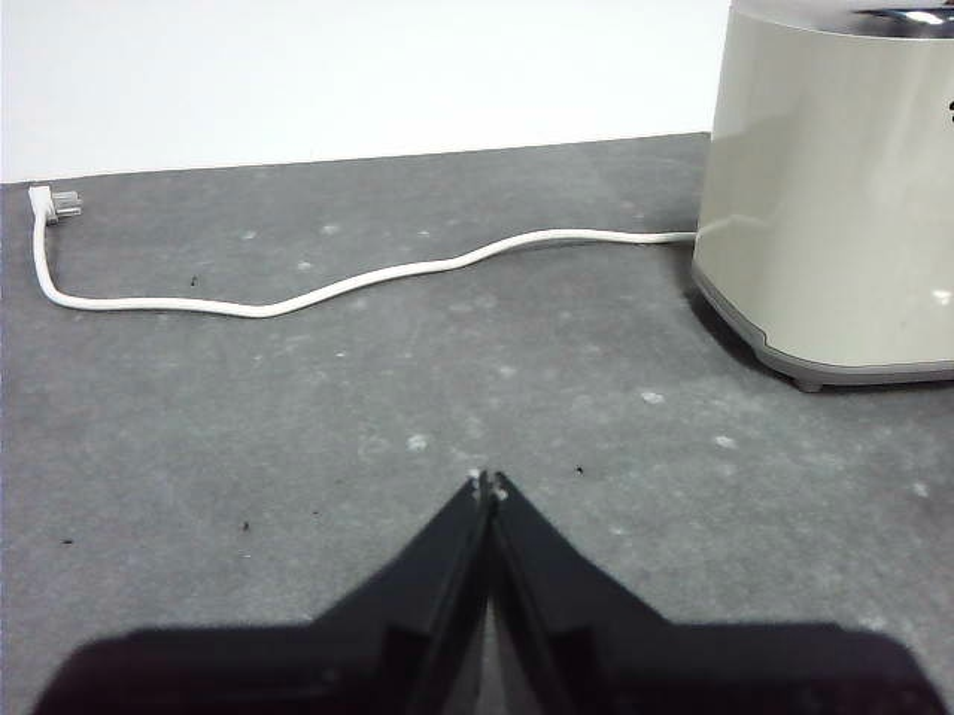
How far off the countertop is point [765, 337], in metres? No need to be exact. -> 0.03 m
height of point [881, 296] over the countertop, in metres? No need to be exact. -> 0.06 m
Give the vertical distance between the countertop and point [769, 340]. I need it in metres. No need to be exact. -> 0.03 m
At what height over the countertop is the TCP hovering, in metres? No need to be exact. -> 0.12 m
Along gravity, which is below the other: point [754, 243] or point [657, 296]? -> Point [657, 296]
